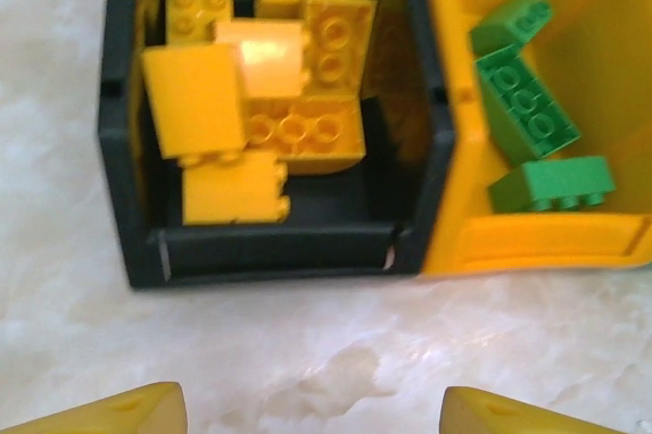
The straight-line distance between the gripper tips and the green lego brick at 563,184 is 183mm.
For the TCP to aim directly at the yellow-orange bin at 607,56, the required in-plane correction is 149mm to the right and 59mm up.
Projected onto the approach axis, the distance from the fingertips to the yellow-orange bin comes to 177mm.
